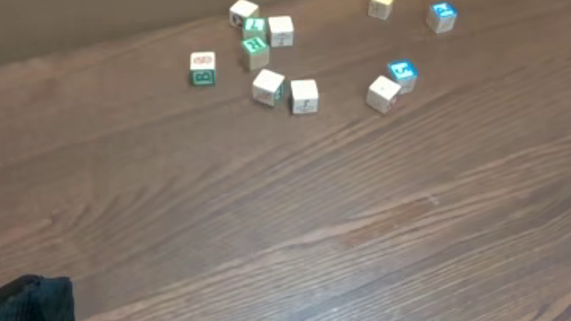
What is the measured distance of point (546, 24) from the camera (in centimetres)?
74.9

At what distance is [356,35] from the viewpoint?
28.43 inches

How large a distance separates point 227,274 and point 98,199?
0.543ft

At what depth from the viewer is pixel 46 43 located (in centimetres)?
68.0

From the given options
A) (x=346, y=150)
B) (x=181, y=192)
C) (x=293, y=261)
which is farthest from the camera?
(x=346, y=150)

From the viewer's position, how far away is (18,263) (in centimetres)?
51.4

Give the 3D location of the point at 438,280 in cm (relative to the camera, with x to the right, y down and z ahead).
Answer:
(15.2, 11.9, 51.1)

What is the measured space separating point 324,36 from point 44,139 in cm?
38.5

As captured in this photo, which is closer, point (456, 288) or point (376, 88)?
point (456, 288)

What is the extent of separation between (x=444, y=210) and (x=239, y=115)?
26.4 cm

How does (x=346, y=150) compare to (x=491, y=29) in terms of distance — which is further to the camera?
(x=491, y=29)

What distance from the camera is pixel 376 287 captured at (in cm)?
50.7

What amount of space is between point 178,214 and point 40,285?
18.24 inches

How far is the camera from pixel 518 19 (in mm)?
754

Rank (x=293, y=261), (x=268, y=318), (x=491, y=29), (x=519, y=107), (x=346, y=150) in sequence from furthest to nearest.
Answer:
(x=491, y=29), (x=519, y=107), (x=346, y=150), (x=293, y=261), (x=268, y=318)

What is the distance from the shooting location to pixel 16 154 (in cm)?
58.7

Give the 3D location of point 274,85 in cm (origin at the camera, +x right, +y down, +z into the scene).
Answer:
(-1.3, -9.1, 61.8)

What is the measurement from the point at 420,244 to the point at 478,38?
1.171ft

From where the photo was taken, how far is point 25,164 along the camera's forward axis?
22.84 inches

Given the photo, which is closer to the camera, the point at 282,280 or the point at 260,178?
the point at 282,280

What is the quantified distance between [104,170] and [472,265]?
408 millimetres

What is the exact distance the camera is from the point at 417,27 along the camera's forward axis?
0.735 metres

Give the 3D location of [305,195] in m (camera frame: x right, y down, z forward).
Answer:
(0.023, 0.038, 0.566)
